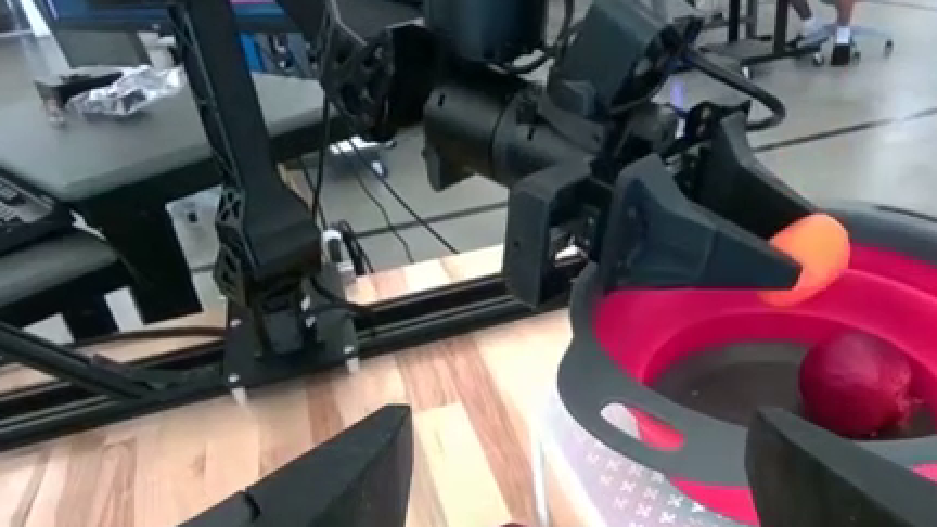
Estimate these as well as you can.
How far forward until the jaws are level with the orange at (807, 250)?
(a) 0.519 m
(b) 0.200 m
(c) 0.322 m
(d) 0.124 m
b
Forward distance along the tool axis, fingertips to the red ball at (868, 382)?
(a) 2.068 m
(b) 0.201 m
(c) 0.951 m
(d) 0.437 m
b
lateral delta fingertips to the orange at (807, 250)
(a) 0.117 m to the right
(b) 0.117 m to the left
a
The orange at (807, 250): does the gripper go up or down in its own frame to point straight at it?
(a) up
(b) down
b
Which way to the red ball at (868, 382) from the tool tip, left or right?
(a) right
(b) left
a
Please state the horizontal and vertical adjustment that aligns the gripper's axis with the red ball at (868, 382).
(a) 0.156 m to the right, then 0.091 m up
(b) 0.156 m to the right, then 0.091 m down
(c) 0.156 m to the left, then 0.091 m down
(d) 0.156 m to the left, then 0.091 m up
b
